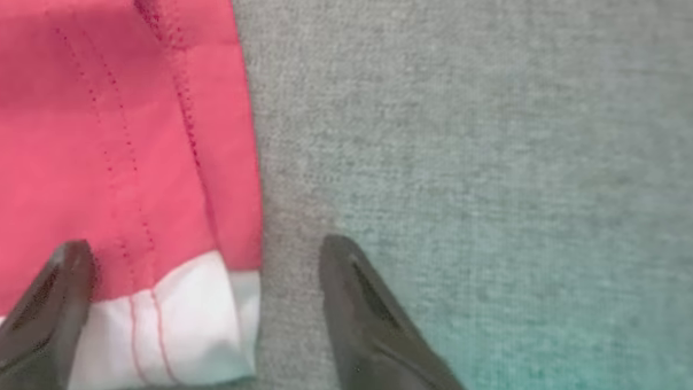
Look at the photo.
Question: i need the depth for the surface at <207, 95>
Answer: Somewhere near 0.110 m.

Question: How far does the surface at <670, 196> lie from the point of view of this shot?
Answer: About 0.107 m.

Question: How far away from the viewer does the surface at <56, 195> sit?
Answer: Depth: 0.098 m.

